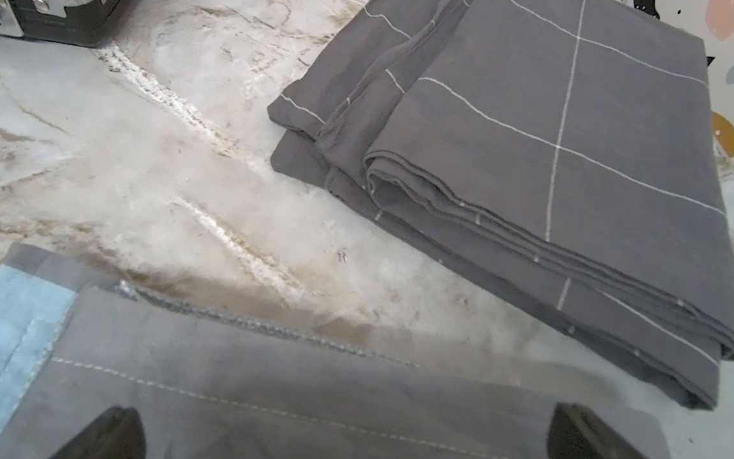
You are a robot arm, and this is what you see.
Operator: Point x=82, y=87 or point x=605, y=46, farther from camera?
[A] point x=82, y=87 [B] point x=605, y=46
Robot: [B] point x=605, y=46
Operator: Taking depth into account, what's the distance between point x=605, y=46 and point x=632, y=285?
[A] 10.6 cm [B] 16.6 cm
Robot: [B] 16.6 cm
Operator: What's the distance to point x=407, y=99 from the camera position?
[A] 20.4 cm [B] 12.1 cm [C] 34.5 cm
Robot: [A] 20.4 cm
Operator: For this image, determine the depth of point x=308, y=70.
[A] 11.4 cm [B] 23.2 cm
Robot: [B] 23.2 cm
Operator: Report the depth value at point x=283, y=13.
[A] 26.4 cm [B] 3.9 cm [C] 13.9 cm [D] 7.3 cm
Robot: [A] 26.4 cm
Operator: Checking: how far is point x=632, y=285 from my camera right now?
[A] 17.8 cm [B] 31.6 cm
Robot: [A] 17.8 cm
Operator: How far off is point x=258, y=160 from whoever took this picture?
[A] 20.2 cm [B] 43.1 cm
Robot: [A] 20.2 cm
